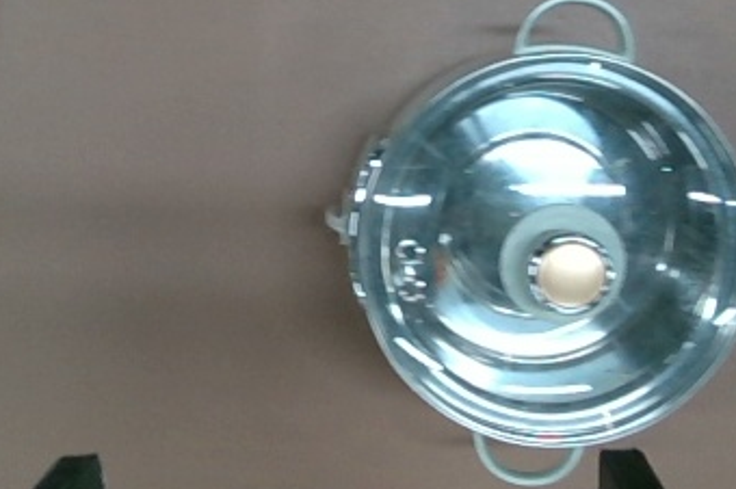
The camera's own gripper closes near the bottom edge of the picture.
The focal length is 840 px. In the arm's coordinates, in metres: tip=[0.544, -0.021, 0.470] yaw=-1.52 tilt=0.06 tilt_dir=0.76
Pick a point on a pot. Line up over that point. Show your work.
Pot: pixel (566, 275)
Where the gripper would land: (407, 213)
Gap right in the image ≈ 0.088 m
Gap up in the image ≈ -0.023 m
Image right, in the arm's axes = (cos(yaw), sin(yaw)) = (cos(-1.52), sin(-1.52)) = (0.051, -0.999)
Image up, in the arm's axes = (-sin(yaw), cos(yaw)) = (0.999, 0.051)
Move = gap right · image right + gap up · image up = 0.088 · (0.051, -0.999) + (-0.023) · (0.999, 0.051) = (-0.018, -0.089) m
Goal = tip + move = (0.544, -0.021) + (-0.018, -0.089) = (0.526, -0.110) m
Distance to move = √((-0.018)² + (-0.089)²) = 0.091 m
Lined up already (within 0.02 m)? 0.091 ≥ 0.02, so no
